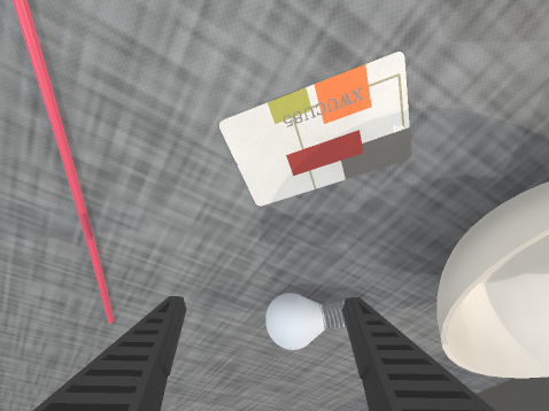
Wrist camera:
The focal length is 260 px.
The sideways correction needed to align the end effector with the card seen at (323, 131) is 3 centimeters to the right.
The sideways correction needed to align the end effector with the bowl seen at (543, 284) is 19 centimeters to the right.
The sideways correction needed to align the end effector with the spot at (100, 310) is 13 centimeters to the left.
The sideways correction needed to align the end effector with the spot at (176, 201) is 5 centimeters to the left.
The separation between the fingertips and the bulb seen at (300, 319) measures 7 centimeters.
